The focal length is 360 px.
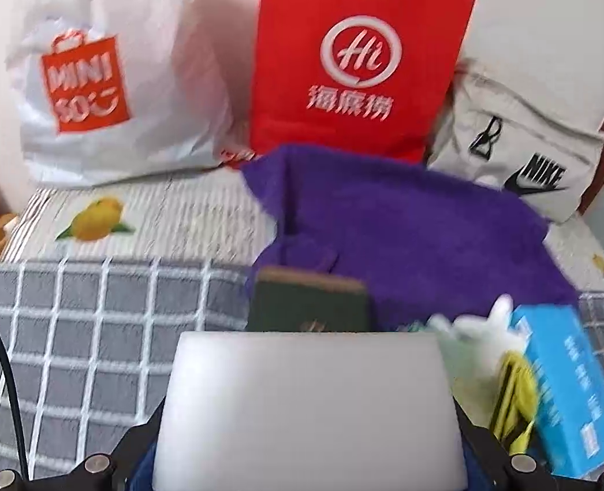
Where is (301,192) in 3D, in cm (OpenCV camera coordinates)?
(-0.1, -5.9, 39.1)

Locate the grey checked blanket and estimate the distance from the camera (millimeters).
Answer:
(84, 359), 222 millimeters

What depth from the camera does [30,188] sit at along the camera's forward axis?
54.1 cm

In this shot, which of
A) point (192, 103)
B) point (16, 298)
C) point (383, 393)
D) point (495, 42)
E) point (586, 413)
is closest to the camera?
point (383, 393)

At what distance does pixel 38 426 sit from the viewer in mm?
179

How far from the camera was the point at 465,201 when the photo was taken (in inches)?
17.01

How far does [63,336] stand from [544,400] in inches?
15.23

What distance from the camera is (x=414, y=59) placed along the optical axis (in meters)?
0.349

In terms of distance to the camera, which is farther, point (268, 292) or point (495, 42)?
point (495, 42)

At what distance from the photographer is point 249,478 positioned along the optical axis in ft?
0.233

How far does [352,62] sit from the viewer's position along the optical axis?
1.166 ft

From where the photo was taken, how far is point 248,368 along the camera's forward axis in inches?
3.65

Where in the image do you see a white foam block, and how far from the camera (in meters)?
(307, 416), 0.083 meters

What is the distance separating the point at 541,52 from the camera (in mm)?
455

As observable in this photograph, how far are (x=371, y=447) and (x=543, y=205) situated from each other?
542mm

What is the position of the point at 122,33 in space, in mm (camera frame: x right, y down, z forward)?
(-149, -185, 234)

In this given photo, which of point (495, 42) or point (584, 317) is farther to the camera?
point (495, 42)

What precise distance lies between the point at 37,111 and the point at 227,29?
0.905 ft

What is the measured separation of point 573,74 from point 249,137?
61.9 centimetres
